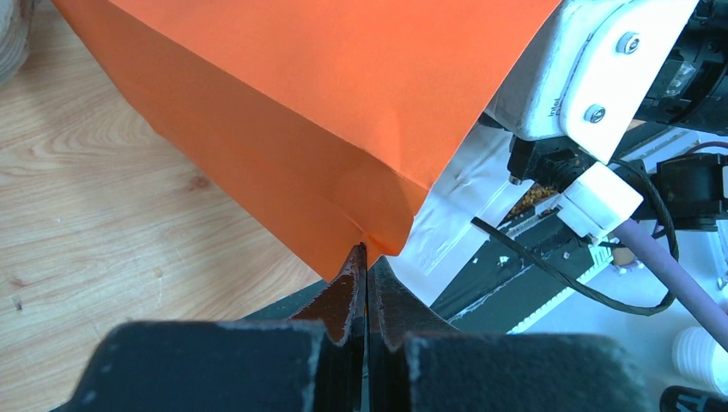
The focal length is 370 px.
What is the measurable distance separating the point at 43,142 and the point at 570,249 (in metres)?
0.554

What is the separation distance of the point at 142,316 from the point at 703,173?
1.902 feet

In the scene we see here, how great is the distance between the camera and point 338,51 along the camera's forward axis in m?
0.103

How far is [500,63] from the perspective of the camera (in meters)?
0.087

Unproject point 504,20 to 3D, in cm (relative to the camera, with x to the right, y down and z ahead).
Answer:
(3.2, -4.6, 8.9)

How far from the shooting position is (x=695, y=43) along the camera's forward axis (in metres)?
0.155

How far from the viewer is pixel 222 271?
30.1 cm

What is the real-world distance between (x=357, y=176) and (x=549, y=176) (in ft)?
0.208

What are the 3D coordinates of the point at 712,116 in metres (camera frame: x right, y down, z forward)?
(0.156, -0.043, 0.168)

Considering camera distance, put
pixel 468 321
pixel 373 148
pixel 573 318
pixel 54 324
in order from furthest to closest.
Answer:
pixel 573 318
pixel 468 321
pixel 54 324
pixel 373 148

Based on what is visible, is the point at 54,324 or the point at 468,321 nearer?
the point at 54,324

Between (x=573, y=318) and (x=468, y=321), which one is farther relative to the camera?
(x=573, y=318)

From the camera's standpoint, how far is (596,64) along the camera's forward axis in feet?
0.318

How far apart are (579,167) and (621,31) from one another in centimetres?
4.0

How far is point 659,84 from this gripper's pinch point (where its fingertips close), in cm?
14.6

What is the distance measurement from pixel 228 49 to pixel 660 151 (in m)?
0.734

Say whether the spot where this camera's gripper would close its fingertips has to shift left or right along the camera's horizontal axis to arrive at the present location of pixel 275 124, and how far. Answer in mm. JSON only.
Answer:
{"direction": "left", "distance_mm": 29}

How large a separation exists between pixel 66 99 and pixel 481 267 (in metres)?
0.406

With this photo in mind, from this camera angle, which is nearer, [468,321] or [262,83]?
[262,83]

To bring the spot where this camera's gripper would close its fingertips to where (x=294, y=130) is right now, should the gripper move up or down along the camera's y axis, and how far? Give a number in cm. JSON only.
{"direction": "up", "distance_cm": 4.2}

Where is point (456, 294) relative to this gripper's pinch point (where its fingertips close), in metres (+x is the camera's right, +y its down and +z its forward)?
(0.095, 0.076, 0.256)

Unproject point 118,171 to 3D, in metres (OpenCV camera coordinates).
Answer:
(-0.187, -0.028, 0.272)

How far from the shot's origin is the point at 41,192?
0.826 feet

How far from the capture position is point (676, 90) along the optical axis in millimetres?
160

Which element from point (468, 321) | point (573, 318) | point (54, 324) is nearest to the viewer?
point (54, 324)

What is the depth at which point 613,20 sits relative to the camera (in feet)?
0.299

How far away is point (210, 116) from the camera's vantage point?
155 mm
